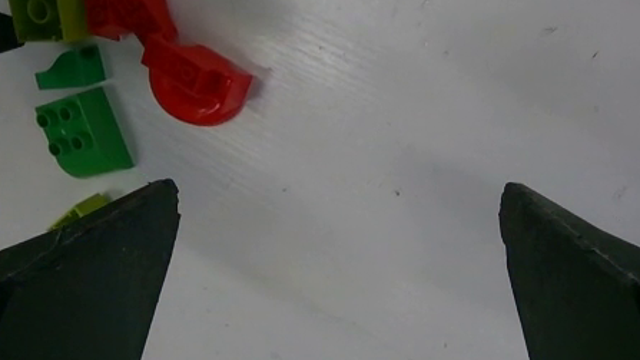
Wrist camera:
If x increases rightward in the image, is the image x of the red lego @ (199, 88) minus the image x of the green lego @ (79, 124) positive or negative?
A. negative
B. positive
B. positive
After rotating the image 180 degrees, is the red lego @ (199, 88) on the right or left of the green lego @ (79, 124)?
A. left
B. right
A. left
